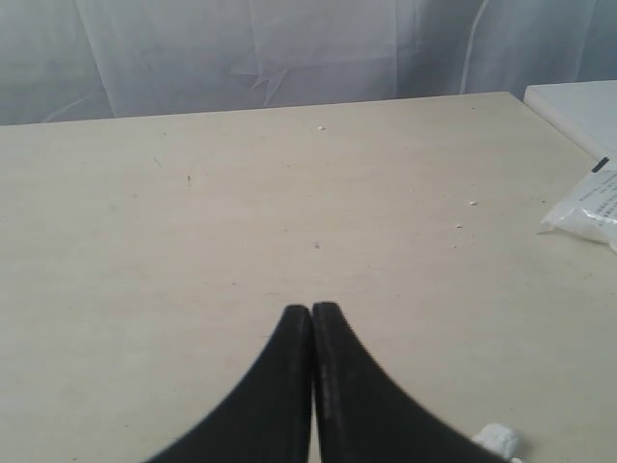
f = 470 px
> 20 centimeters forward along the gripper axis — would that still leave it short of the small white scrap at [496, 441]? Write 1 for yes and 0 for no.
0
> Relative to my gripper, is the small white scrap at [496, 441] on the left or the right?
Measured against the claw, the small white scrap at [496, 441] lies right.
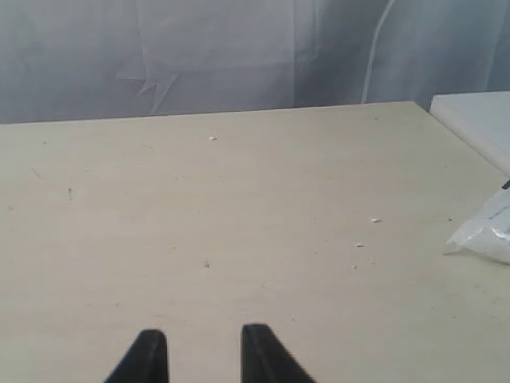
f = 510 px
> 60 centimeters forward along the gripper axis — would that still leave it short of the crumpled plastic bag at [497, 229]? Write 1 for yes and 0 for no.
0
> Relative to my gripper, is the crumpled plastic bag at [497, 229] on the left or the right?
Measured against the claw, the crumpled plastic bag at [497, 229] lies right.
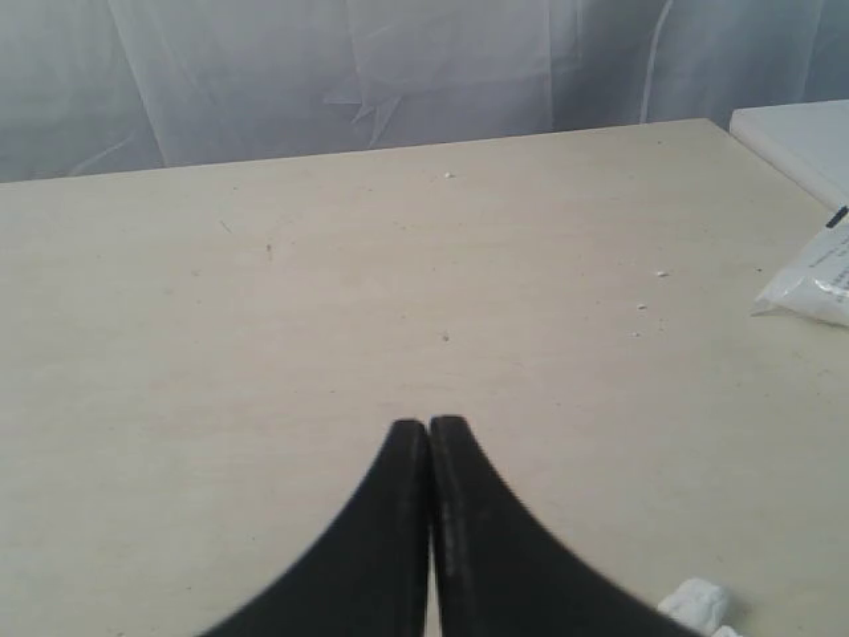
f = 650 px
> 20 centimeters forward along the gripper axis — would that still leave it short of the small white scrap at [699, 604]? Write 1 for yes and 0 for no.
0
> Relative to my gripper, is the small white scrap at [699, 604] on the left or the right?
Measured against the claw, the small white scrap at [699, 604] lies right.
